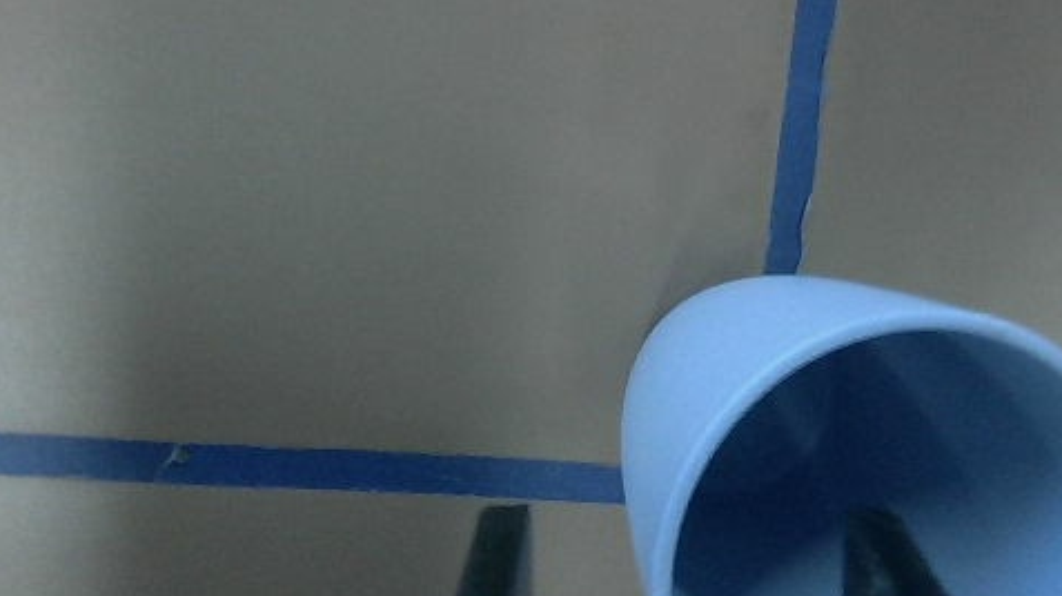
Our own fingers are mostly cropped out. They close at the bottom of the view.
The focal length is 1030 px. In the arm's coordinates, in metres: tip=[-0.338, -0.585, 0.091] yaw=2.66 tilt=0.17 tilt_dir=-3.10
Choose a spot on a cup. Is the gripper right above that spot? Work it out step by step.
Cup: pixel (793, 399)
Going straight down, the gripper lands at: (603, 419)
Error right in the image ~ 0.047 m
Error up in the image ~ 0.003 m
Image right, in the arm's axes = (cos(yaw), sin(yaw)) = (cos(2.66), sin(2.66)) = (-0.886, 0.463)
Image up, in the arm's axes = (-sin(yaw), cos(yaw)) = (-0.463, -0.886)
Move = error right * image right + error up * image up = 0.047 * (-0.886, 0.463) + 0.003 * (-0.463, -0.886) = (-0.043, 0.019) m
Target = tip + move = (-0.338, -0.585) + (-0.043, 0.019) = (-0.381, -0.566) m
Distance to move = sqrt((-0.043)**2 + 0.019**2) = 0.047 m
Lined up (within 0.02 m)? 0.047 >= 0.02, so no
